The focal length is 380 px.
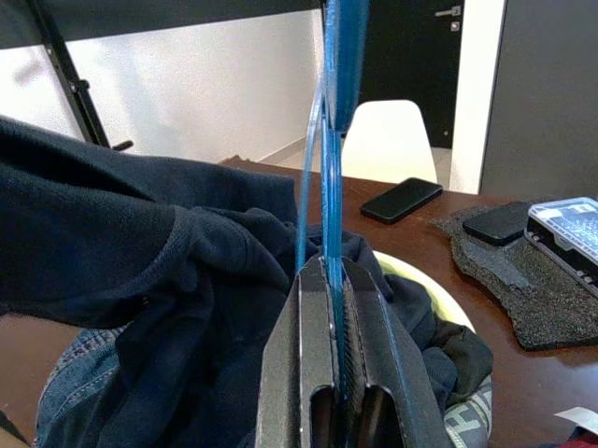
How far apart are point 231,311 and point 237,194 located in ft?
0.217

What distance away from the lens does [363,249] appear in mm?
274

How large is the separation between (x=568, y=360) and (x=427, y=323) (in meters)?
0.165

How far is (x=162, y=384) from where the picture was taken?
0.171 m

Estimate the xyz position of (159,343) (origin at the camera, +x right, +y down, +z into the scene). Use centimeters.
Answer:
(-6.5, 5.9, 17.5)

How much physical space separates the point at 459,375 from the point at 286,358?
0.225 m

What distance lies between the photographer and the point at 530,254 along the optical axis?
1.586ft

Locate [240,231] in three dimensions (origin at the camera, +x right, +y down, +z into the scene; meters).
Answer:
(-0.028, 0.007, 0.179)

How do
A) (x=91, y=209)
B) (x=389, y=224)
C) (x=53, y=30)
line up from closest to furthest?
(x=91, y=209), (x=389, y=224), (x=53, y=30)

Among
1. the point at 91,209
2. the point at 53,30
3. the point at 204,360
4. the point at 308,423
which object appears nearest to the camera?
the point at 308,423

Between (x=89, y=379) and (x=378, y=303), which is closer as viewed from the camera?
(x=378, y=303)

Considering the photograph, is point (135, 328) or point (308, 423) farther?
point (135, 328)

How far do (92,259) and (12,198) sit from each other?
32 millimetres

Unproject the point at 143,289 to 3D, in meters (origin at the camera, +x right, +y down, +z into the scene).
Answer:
(-0.061, 0.029, 0.149)

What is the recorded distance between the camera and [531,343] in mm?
362

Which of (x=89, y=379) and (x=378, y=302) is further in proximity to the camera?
(x=89, y=379)

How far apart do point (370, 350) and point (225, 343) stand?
140mm

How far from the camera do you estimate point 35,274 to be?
127mm

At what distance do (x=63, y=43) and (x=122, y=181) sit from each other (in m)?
1.172

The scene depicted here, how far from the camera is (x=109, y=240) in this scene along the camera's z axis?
0.435 feet

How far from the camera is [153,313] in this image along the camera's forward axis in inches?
6.67

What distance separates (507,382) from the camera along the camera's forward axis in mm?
337

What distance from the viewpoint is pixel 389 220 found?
0.624m
